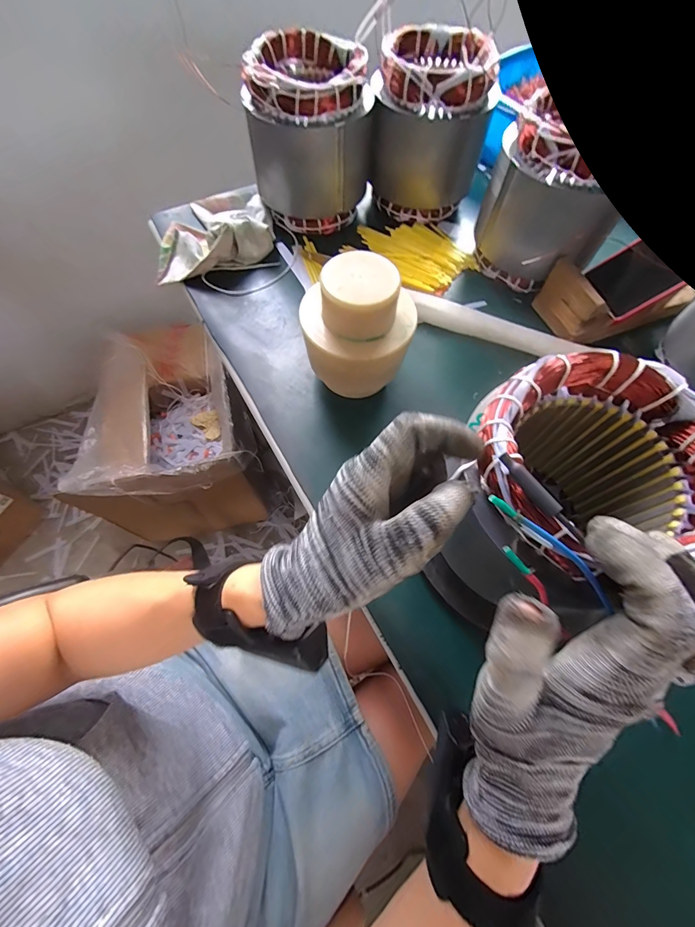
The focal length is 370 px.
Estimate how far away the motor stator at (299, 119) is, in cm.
49.5
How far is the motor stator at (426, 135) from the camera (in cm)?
50.7
